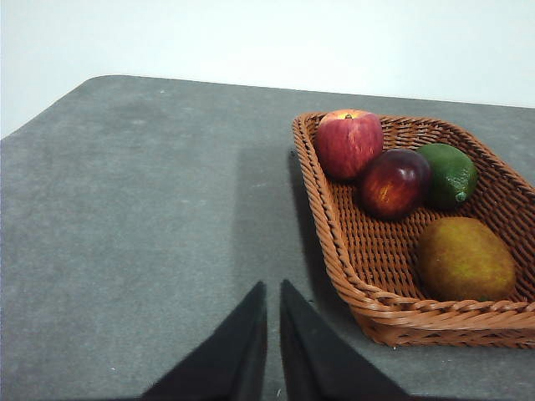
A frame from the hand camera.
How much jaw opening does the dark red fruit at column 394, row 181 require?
About 6 cm.
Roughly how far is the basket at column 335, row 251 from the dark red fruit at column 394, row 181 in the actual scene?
About 12 cm.
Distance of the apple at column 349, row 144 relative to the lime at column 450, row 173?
About 9 cm.
